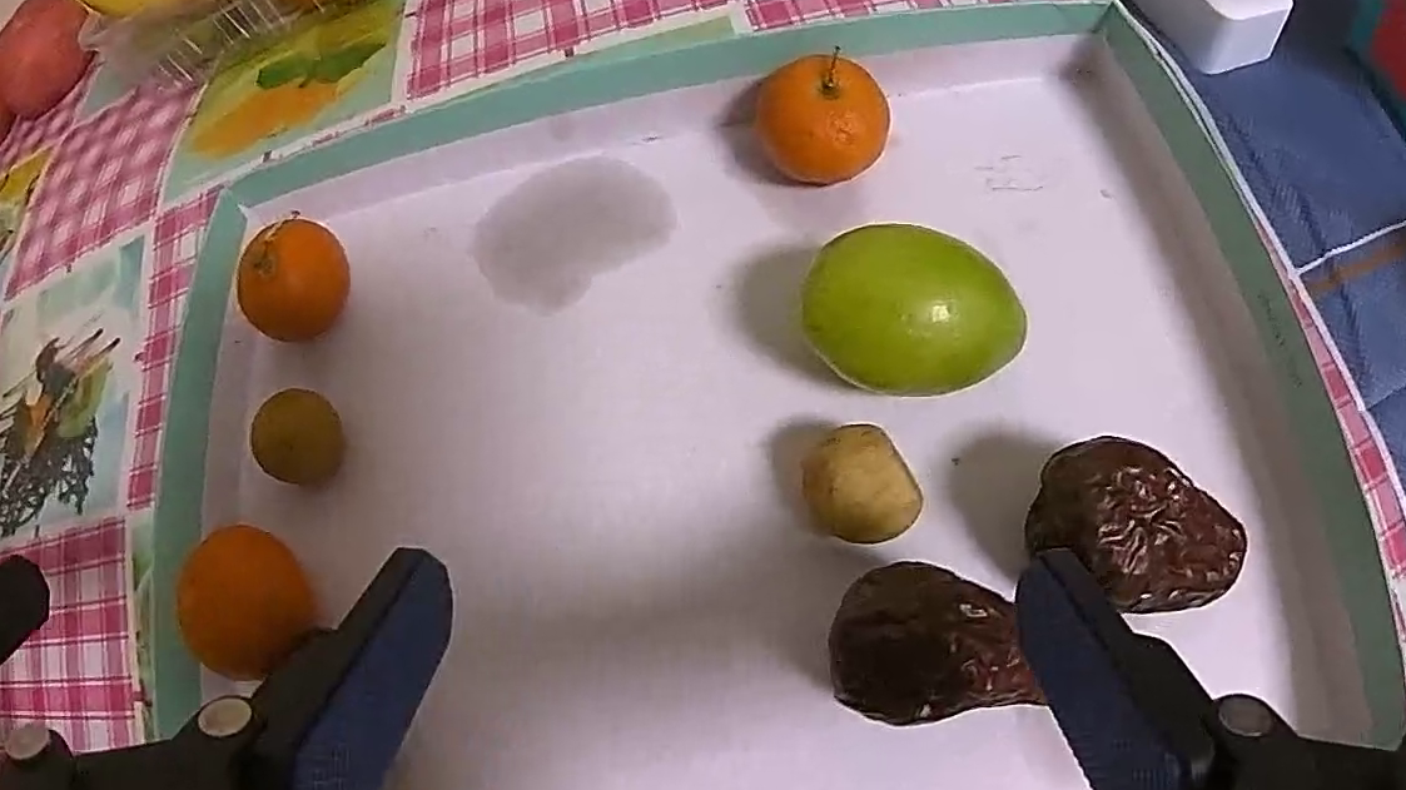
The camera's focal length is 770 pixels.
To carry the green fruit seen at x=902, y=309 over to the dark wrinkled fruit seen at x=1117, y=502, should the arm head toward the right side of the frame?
yes
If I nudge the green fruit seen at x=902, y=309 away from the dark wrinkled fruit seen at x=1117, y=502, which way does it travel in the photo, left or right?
left
